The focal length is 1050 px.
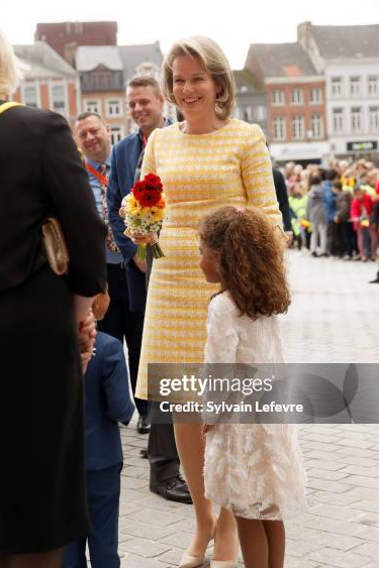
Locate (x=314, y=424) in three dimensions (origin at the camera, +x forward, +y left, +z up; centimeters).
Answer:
(670, -80, -90)

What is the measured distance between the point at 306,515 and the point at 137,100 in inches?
103

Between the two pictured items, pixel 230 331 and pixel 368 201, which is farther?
pixel 368 201

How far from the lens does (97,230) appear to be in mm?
2655

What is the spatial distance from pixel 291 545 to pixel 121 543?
716 mm

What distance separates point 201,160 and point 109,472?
136 centimetres

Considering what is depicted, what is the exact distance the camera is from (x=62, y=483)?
2643 millimetres

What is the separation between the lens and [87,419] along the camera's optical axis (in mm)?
3491

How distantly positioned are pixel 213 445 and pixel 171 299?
0.91 m

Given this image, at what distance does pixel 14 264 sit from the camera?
2.55 metres

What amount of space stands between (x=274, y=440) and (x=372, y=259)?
18881 mm

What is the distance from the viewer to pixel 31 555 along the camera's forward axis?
8.70 ft

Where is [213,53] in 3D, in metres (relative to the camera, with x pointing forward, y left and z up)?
(4.22, -0.10, 0.92)

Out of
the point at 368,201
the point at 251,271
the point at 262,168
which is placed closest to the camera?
the point at 251,271

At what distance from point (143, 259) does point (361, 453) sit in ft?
6.13

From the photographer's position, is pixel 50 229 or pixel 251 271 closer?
pixel 50 229

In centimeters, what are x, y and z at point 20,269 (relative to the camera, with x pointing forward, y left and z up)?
(256, 41, 3)

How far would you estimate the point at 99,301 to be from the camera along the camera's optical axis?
11.5ft

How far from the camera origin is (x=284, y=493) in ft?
11.4

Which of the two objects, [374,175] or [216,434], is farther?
[374,175]

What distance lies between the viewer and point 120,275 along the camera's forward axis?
6.62 m

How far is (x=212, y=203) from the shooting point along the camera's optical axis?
419 cm

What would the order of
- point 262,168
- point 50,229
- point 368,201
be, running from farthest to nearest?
point 368,201
point 262,168
point 50,229
